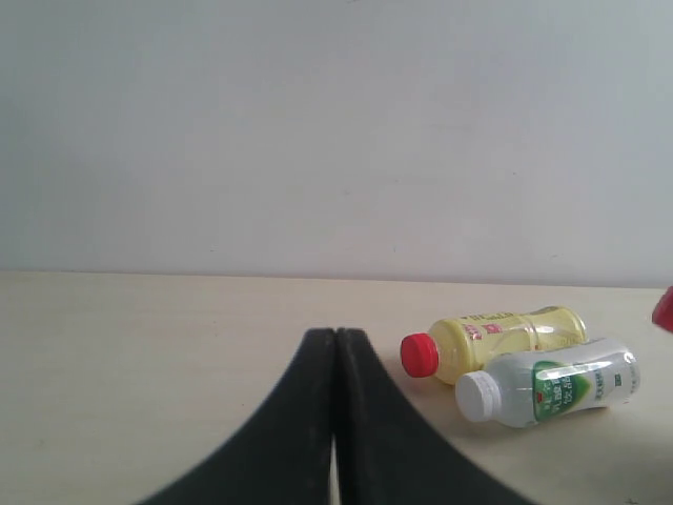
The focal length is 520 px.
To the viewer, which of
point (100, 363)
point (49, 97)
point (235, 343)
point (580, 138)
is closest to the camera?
point (100, 363)

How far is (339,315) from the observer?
626mm

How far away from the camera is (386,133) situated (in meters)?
0.674

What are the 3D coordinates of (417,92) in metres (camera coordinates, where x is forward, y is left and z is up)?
(0.661, -0.106, 0.174)

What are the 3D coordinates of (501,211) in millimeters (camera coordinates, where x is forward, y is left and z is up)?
(742, -238, 24)

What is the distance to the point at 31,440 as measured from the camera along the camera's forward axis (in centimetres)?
39.7

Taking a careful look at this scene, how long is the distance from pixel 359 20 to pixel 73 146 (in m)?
0.373

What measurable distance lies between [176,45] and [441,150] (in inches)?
13.96

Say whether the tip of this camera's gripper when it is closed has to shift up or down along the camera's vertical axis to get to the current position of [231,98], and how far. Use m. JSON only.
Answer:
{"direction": "up", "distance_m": 0.190}

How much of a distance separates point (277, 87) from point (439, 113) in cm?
21.2

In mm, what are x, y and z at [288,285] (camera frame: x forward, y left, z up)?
(691, 61, -76)

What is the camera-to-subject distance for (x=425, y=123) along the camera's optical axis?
677 millimetres

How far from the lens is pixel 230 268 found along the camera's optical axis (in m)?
0.708

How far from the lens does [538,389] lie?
0.437 metres

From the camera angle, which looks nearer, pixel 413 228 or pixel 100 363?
pixel 100 363

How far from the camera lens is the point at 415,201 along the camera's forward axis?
71.5 centimetres

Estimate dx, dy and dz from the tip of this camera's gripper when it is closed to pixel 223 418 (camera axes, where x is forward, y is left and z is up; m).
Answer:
(0.321, 0.095, -0.128)

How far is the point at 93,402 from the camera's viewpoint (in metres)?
0.444

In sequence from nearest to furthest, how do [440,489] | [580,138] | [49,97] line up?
[440,489]
[49,97]
[580,138]

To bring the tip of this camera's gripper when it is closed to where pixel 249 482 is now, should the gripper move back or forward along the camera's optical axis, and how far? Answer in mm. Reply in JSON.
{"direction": "back", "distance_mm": 58}

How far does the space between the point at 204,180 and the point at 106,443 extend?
1.127 ft

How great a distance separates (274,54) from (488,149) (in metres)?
0.309

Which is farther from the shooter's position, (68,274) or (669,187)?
(669,187)

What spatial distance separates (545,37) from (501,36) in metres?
0.059

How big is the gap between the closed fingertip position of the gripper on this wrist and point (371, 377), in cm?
2.8

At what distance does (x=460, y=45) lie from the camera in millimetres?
648
